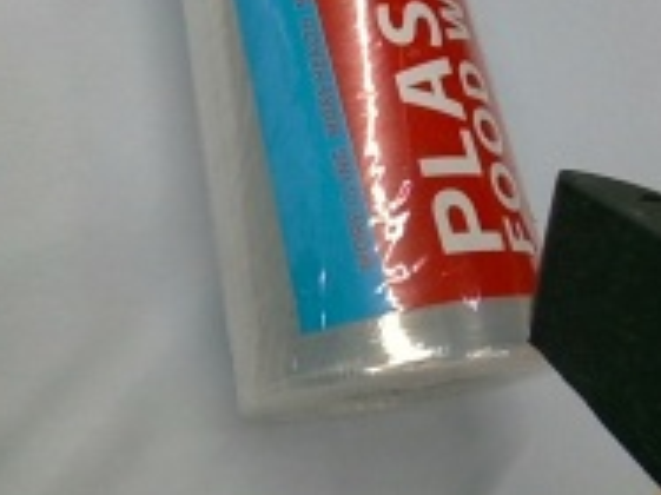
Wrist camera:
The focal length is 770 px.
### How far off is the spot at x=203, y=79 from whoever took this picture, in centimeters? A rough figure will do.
The depth is 16 cm.

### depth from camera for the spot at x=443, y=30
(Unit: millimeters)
The depth is 145 mm.

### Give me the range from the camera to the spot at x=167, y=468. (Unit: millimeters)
Around 168 mm.

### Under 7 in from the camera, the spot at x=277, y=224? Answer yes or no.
yes

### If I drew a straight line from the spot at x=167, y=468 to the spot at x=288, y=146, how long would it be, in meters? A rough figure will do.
roughly 0.08 m

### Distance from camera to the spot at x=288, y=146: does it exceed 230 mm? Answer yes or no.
no

